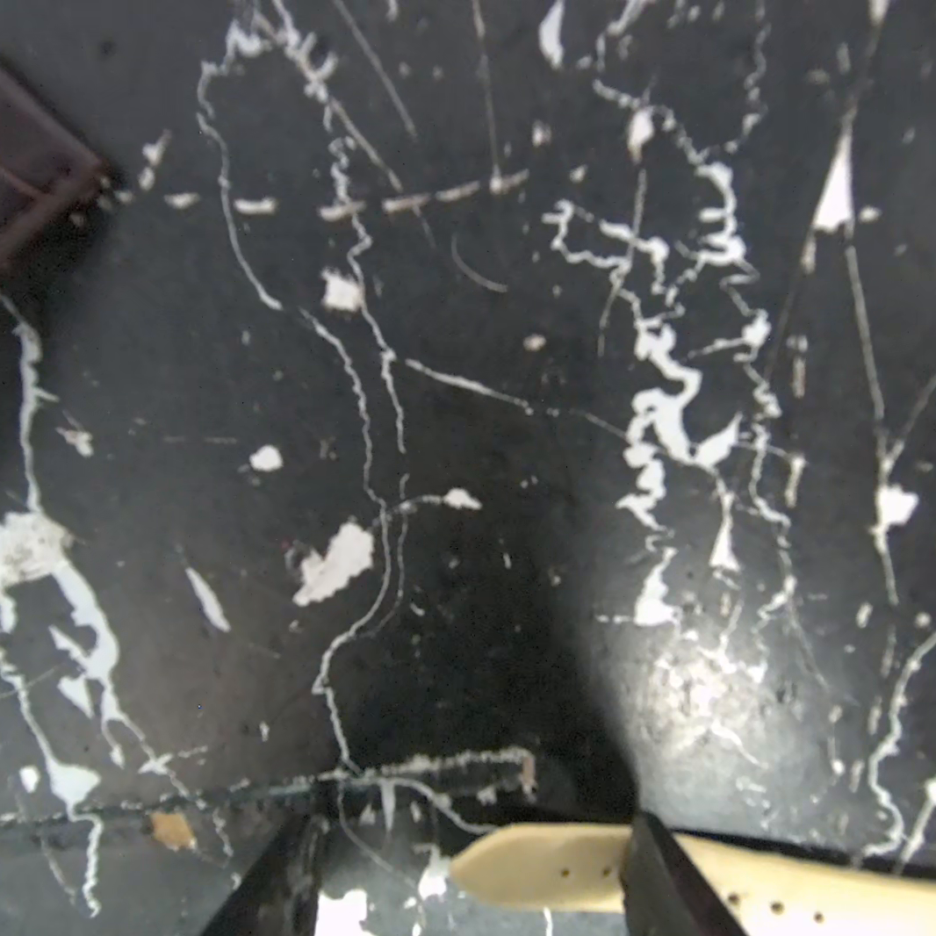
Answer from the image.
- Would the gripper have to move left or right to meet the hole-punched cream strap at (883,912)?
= right
